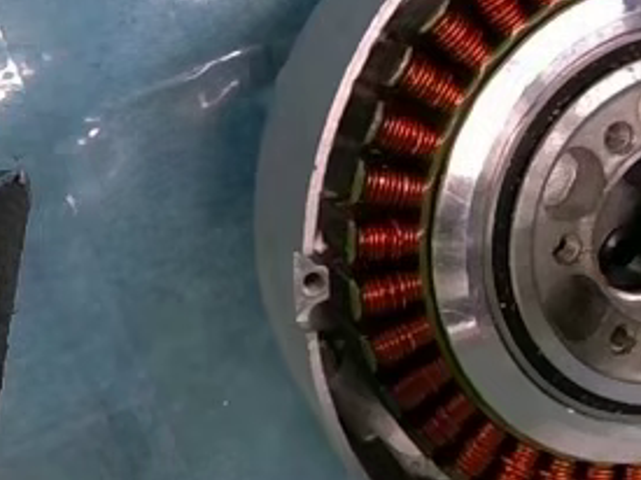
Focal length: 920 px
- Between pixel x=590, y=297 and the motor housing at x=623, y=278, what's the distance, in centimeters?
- 0.4 cm
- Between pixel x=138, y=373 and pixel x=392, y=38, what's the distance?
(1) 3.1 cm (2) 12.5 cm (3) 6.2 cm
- 3
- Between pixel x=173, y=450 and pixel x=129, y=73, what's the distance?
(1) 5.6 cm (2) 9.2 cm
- 1
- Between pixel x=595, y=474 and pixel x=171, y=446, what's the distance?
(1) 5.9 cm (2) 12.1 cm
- 1
